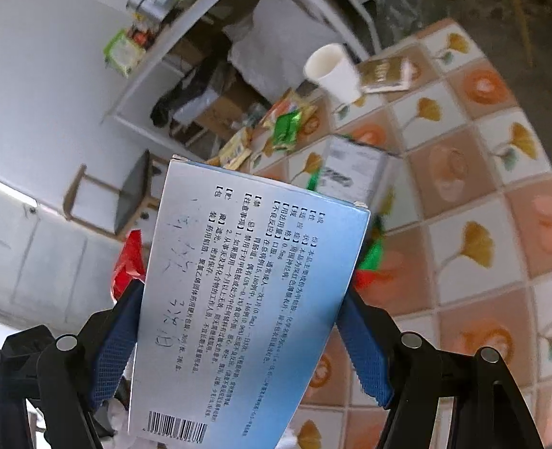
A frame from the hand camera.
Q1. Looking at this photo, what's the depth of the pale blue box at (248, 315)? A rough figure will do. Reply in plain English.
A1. The pale blue box at (248, 315) sits about 10 centimeters away.

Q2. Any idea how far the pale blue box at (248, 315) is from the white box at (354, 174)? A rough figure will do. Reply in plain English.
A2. They're about 18 centimeters apart.

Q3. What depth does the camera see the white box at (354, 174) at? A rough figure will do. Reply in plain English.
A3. 25 centimeters.

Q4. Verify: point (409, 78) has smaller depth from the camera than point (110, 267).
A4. yes

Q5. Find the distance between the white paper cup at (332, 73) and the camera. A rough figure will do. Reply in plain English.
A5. Roughly 37 centimeters.

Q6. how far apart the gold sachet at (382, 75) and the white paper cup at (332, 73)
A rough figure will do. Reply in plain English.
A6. roughly 7 centimeters

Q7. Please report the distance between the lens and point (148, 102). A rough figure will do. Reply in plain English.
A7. About 170 centimeters.

